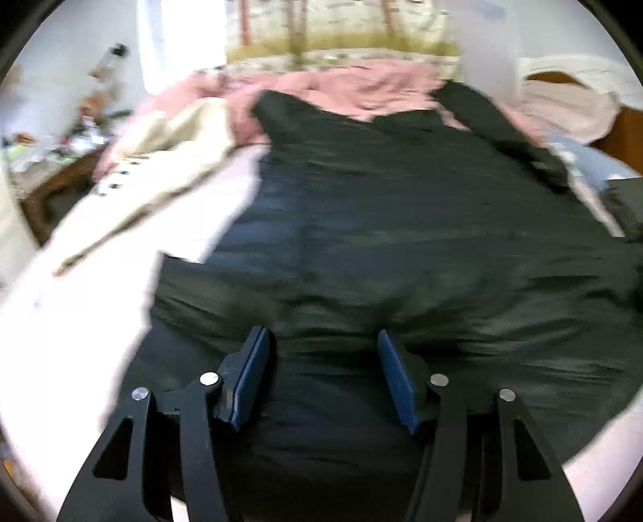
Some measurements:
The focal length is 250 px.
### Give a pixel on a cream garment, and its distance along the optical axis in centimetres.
(161, 169), 37.9 cm

